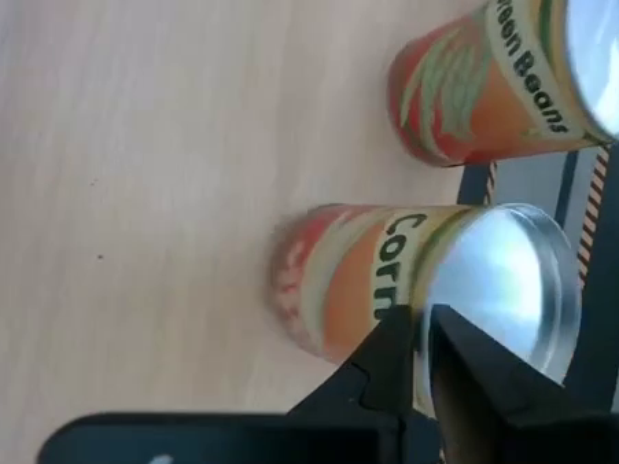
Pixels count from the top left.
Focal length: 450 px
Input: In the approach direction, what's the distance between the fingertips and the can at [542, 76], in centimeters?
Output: 5.8
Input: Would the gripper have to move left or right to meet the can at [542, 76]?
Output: right
